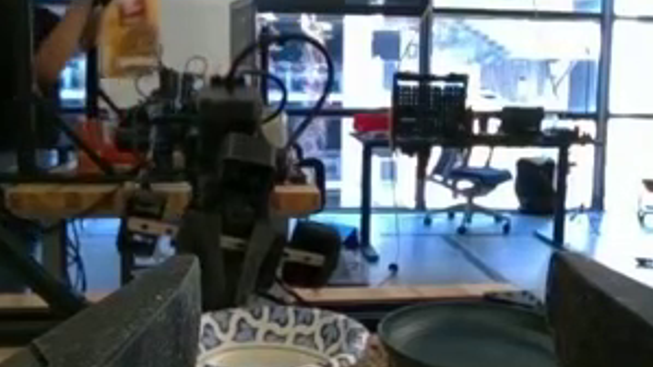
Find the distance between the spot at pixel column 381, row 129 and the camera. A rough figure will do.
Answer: 137 inches
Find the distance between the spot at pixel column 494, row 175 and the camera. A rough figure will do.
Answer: 140 inches
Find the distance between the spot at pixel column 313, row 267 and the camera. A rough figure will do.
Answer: 26 inches
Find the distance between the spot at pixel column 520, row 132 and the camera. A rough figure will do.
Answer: 137 inches
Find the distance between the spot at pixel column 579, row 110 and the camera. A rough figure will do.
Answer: 148 inches
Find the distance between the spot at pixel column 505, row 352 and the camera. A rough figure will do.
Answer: 24 inches
